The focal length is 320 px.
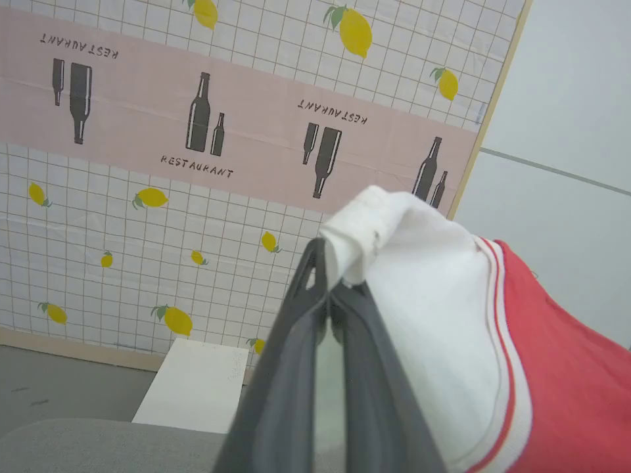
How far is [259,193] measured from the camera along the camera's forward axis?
811 millimetres

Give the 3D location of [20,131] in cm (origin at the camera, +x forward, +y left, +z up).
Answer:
(70.6, 68.2, 24.2)

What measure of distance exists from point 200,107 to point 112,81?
196mm

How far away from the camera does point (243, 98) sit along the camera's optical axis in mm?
729

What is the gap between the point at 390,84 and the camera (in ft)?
2.464

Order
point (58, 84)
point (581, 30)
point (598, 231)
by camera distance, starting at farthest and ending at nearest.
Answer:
point (598, 231), point (581, 30), point (58, 84)

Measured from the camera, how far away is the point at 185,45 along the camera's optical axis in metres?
0.678

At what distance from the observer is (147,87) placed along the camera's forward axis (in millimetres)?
699

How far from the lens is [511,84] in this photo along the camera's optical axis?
0.879m

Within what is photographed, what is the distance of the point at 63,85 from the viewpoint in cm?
68.0

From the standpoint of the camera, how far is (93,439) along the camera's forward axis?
43.5cm

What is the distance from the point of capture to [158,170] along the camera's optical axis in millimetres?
767

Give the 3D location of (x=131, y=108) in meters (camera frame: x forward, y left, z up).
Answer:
(0.711, 0.420, 0.294)

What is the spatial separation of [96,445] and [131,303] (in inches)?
20.52

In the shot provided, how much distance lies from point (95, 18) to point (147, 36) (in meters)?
0.111

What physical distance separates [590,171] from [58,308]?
1.665 meters

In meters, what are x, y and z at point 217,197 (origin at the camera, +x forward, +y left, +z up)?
(0.805, 0.247, 0.100)

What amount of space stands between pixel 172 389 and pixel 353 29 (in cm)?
95.1

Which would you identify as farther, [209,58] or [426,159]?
[426,159]

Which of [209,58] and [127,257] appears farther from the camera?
[127,257]

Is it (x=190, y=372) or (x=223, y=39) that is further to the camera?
(x=190, y=372)

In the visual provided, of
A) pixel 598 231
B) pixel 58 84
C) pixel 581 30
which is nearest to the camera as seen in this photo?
pixel 58 84

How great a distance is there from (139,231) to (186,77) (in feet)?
1.308
